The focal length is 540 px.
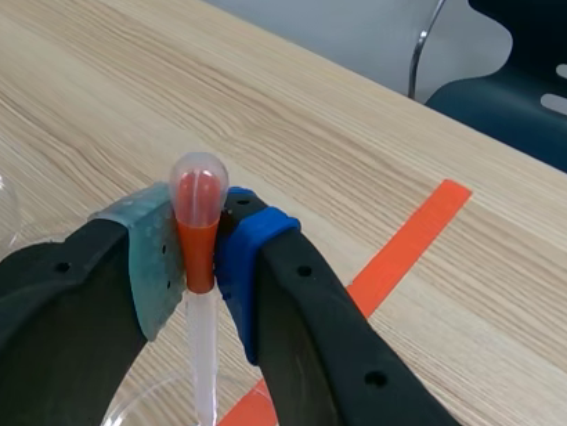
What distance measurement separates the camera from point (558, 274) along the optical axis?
329 mm

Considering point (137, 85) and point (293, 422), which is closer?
point (293, 422)

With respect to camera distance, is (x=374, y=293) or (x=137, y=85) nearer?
(x=374, y=293)

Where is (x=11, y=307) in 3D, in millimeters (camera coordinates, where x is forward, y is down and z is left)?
(73, 13, 38)

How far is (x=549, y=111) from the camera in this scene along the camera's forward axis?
0.913m

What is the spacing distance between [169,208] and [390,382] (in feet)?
0.197

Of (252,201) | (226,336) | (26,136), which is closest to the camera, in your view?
(252,201)

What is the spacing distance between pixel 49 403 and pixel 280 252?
0.042 meters

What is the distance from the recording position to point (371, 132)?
0.403 meters

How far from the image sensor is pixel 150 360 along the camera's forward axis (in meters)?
0.266

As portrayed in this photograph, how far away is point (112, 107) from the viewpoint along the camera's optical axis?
0.398 meters

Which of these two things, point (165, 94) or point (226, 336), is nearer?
point (226, 336)

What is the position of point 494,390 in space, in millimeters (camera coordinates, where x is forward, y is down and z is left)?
(276, 88, -104)

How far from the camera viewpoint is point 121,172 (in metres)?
0.353

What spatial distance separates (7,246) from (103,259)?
0.826 ft

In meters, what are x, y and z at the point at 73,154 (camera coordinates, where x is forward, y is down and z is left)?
(0.360, -0.040, 0.143)

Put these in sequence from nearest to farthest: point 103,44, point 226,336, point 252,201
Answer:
point 252,201 → point 226,336 → point 103,44

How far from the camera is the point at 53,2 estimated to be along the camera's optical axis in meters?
0.497

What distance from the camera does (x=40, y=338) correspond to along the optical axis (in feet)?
0.236

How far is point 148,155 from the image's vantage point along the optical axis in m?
0.366

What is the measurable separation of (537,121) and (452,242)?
655 millimetres

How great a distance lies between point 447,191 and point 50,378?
327mm

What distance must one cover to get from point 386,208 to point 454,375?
11.4cm
